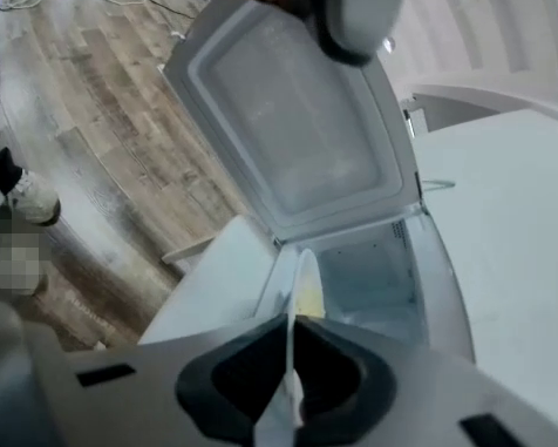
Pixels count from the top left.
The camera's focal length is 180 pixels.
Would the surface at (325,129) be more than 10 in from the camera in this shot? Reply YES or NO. NO
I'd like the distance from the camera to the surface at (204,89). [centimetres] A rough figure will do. 20 cm
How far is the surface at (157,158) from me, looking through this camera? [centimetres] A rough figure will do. 56 cm
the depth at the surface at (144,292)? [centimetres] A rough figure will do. 43 cm
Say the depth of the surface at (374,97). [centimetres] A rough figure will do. 14 cm
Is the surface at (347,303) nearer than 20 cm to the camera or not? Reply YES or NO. NO
